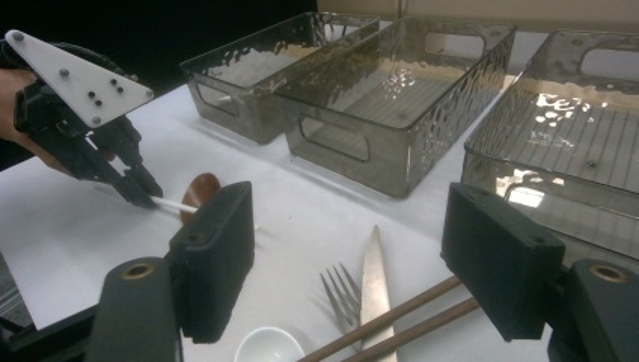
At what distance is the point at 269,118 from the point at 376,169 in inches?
6.22

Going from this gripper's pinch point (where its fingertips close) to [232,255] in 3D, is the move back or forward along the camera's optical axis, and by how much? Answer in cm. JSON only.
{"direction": "back", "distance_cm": 3.3}

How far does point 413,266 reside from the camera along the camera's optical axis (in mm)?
246

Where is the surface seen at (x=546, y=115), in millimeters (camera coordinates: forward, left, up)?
(365, -255, 74)

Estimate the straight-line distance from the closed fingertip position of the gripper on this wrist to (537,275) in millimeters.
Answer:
60

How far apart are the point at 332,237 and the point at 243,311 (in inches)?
3.57

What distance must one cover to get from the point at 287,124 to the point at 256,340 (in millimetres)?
215

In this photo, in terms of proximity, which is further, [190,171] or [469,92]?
[190,171]

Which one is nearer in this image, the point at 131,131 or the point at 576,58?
the point at 131,131

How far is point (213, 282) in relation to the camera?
68 millimetres

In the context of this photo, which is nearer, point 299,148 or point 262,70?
point 299,148

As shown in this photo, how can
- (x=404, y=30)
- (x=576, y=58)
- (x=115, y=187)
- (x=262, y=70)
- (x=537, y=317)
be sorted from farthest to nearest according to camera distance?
(x=262, y=70) → (x=404, y=30) → (x=576, y=58) → (x=115, y=187) → (x=537, y=317)

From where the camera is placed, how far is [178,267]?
0.220 ft

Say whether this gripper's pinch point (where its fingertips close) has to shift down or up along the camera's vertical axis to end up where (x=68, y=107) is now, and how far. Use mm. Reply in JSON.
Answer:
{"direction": "up", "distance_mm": 63}

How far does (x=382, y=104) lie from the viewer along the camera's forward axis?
43.1cm

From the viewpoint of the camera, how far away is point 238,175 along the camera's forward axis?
1.187 ft

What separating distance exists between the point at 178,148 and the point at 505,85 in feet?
1.438

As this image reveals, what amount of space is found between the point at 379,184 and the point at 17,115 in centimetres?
29.6

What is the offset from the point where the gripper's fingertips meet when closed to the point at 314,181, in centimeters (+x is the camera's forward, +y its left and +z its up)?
(22.4, 1.4, 0.6)

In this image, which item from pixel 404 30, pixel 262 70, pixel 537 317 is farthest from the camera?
pixel 262 70

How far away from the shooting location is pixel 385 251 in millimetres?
260

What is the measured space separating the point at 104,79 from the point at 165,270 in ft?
0.833

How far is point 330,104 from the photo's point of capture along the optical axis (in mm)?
408

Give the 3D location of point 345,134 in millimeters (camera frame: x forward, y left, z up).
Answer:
(306, -25, 43)

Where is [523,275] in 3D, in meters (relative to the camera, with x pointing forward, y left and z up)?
(0.065, -0.041, -0.019)

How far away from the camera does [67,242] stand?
320 millimetres

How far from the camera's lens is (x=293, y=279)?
0.252 m
